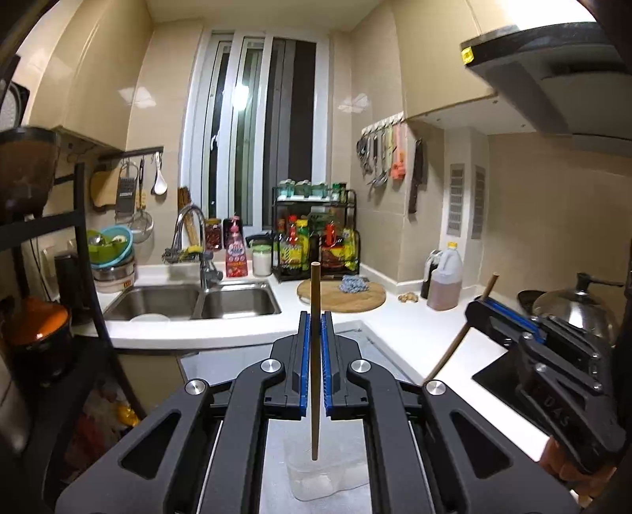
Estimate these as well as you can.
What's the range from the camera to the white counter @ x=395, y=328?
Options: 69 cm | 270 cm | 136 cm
69 cm
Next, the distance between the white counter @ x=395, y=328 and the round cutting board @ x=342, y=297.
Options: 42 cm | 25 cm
25 cm
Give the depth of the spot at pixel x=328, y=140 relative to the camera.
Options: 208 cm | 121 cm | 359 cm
121 cm
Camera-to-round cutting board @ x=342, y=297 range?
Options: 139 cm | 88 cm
88 cm
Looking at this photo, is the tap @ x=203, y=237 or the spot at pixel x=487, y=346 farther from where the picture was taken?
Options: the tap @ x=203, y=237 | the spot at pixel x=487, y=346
the tap @ x=203, y=237
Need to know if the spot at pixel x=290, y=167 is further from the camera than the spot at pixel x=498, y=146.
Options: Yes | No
Yes
